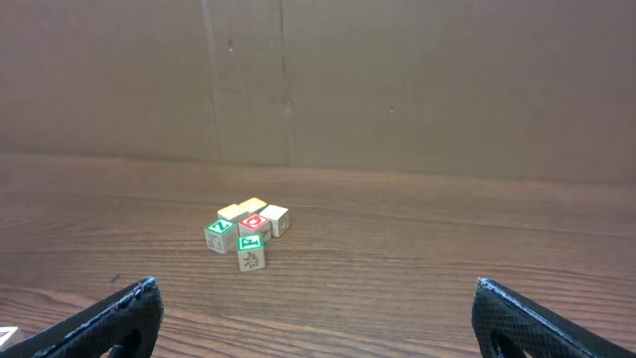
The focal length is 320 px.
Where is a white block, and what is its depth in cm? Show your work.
Pixel: (276, 213)
Endpoints: (269, 205), (286, 231)
Size in the image = √((286 − 269)² + (231 − 205)²) = 31 px
Physical size ≈ 4.3 cm
Depth = focal length × physical size ÷ size in the image = 320 × 4.3 ÷ 31 = 44.4 cm
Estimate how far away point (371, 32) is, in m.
0.520
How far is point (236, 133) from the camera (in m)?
0.643
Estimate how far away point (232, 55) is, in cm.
58.0
